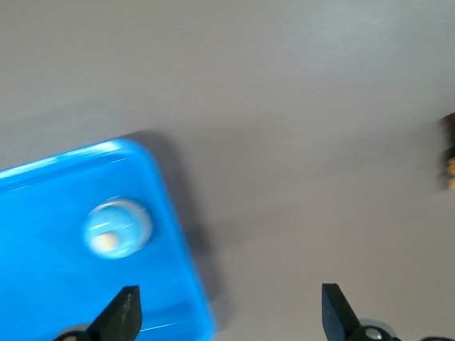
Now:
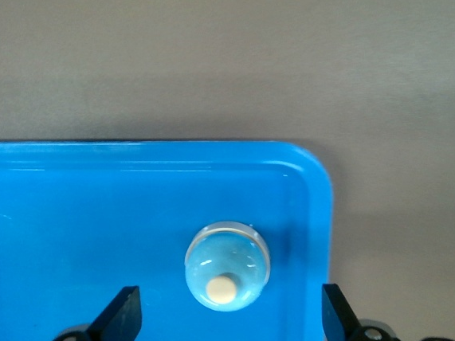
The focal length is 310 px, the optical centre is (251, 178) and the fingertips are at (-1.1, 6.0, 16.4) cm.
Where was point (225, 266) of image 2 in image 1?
[107, 227]
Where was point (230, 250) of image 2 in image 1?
[111, 217]
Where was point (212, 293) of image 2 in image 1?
[102, 245]
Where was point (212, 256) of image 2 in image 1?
[99, 223]
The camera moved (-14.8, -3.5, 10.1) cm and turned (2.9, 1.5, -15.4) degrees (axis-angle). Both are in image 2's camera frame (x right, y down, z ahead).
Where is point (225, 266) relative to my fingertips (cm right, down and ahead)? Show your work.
Match in image 1: (107, 227)
Lens distortion: small
Without the rotation = (107, 227) rotated by (-2.9, -1.5, 15.4) degrees = (86, 202)
Parallax in x = 86 − 225 = -139 px
Pixels from centre = 86 − 251 = -165 px
Depth = (focal length × move right − pixels from centre × move ahead) ÷ parallax = (310 × (-14.8) − (-165) × 10.1) ÷ (-139) = (-4588 − (-1666.5)) ÷ (-139) = -2921.5 ÷ (-139) = 21.0 cm
Right of the camera = (x − centre x) × depth ÷ focal length = (225 − 251) × 21.0 ÷ 310 = -1.8 cm
Down from the camera = (y − centre y) × depth ÷ focal length = (266 − 178) × 21.0 ÷ 310 = 6.0 cm
Offset = (right, down, depth) − fingertips = (-1.8, 6.0, 21.0) − (-1.1, 6.0, 16.4) = (-0.7, 0.0, 4.6) cm
Between the fingers? no
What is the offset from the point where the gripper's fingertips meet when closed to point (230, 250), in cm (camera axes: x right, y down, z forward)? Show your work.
Match in image 1: (111, 217)
Lens distortion: small
Without the rotation = (111, 217) rotated by (-2.9, -1.5, 15.4) degrees = (93, 193)
Parallax in x = 93 − 230 = -137 px
Pixels from centre = 93 − 251 = -158 px
Depth = (focal length × move right − pixels from centre × move ahead) ÷ parallax = (310 × (-14.8) − (-158) × 10.1) ÷ (-137) = (-4588 − (-1595.8)) ÷ (-137) = -2992.2 ÷ (-137) = 21.8 cm
Right of the camera = (x − centre x) × depth ÷ focal length = (230 − 251) × 21.8 ÷ 310 = -1.5 cm
Down from the camera = (y − centre y) × depth ÷ focal length = (250 − 178) × 21.8 ÷ 310 = 5.1 cm
Offset = (right, down, depth) − fingertips = (-1.5, 5.1, 21.8) − (-1.1, 6.0, 16.4) = (-0.4, -0.9, 5.4) cm
Between the fingers? no
